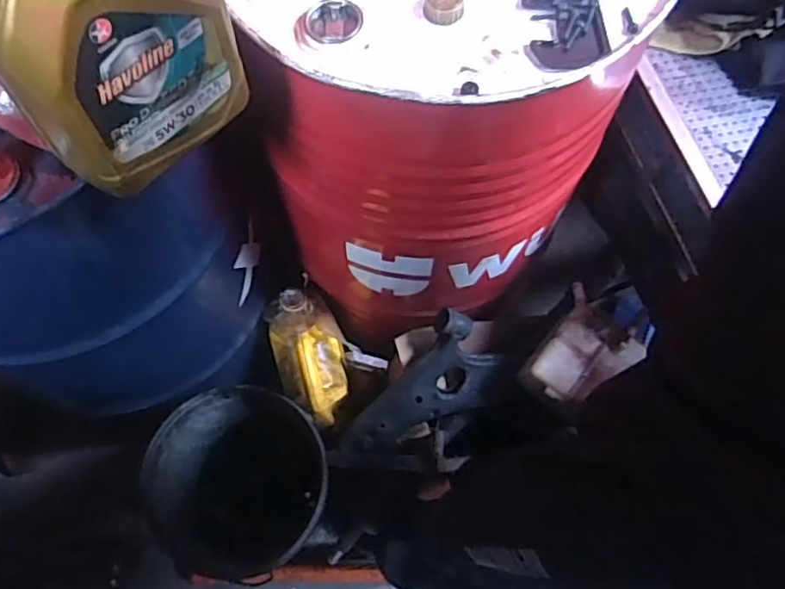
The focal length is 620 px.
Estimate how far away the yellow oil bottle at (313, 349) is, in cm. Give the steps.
Opposite edges: (289, 288), (331, 426)
Physical size ≈ 28.3 cm
Size in pixels = √((331 − 289)² + (426 − 288)²) = 144 px
Depth = focal length × physical size / size in pixels = 620 × 28.3 / 144 = 121.8 cm
